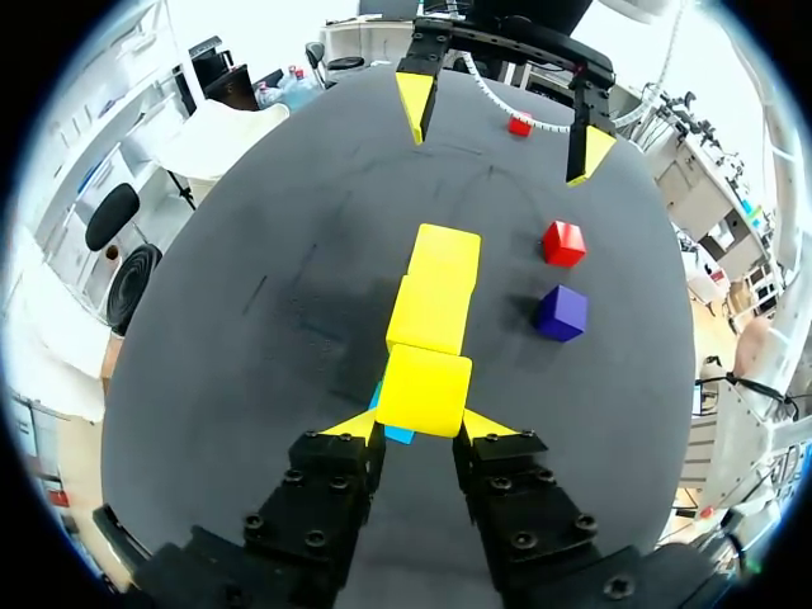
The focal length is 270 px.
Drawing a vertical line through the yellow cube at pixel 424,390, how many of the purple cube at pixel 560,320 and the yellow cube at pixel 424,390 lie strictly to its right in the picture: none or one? One.
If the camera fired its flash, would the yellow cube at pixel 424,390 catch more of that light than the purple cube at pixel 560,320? Yes.
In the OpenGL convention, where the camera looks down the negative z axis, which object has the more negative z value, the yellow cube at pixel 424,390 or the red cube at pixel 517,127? The red cube.
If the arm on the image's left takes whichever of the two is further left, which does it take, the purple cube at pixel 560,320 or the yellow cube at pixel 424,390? The yellow cube.
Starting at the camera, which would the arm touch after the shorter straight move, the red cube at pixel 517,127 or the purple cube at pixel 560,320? The purple cube.
